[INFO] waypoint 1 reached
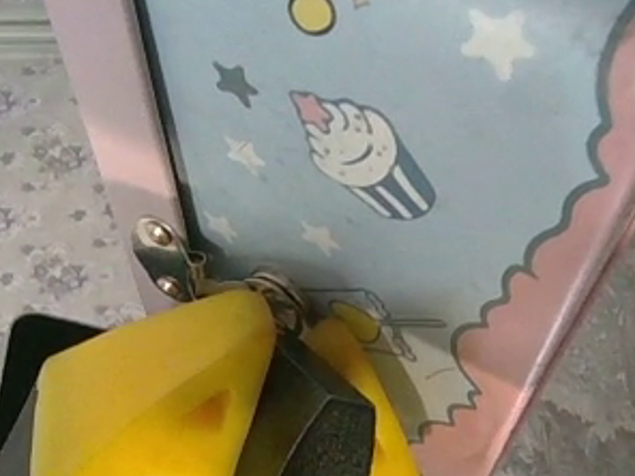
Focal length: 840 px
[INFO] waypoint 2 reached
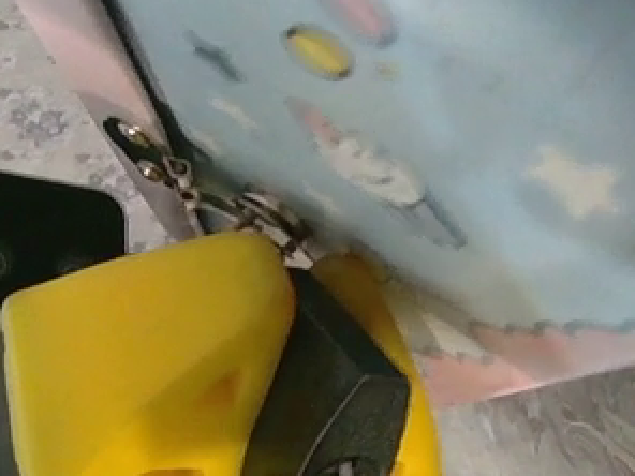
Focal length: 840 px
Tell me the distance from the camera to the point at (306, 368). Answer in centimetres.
~9.8 centimetres
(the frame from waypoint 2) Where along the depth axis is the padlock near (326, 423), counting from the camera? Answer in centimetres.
~9.4 centimetres
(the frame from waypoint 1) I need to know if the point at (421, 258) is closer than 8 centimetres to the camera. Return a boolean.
false
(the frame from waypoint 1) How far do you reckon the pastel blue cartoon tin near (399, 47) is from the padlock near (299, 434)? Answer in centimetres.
~4.9 centimetres
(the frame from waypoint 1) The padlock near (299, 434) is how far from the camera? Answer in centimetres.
~10.4 centimetres
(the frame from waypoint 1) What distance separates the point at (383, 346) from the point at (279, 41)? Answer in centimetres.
~4.8 centimetres
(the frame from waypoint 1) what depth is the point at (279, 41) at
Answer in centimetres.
~9.0 centimetres
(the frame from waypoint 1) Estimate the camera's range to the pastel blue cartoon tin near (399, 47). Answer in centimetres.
~8.1 centimetres
